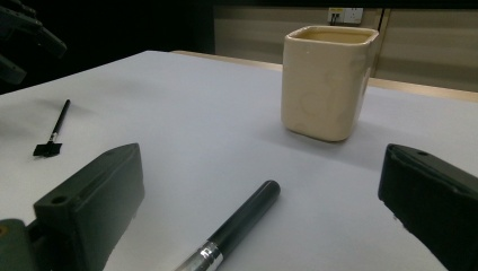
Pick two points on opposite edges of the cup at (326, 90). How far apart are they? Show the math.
Real size ≈ 13.2 cm
Edge pixels: (322, 139), (332, 26)
Size in the image = √((332 - 322)² + (139 - 26)²) = 113 px
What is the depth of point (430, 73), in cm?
124.7
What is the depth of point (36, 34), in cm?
34.1
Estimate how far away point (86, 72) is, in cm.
53.9
